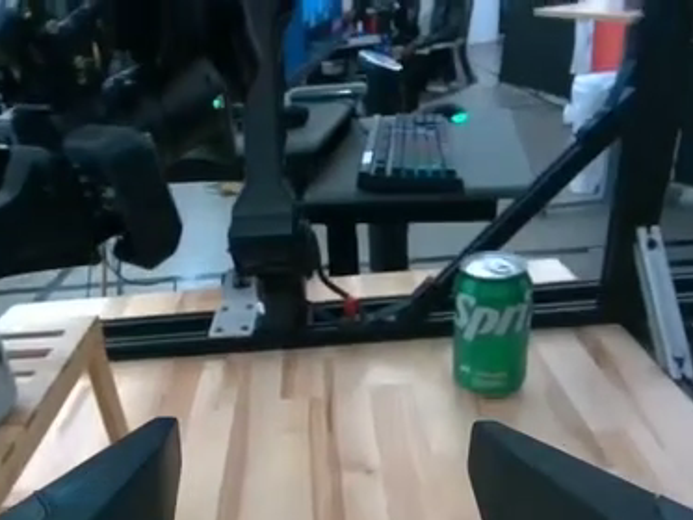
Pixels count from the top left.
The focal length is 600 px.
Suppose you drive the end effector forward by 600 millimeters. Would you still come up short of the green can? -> No
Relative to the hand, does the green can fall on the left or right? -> Right
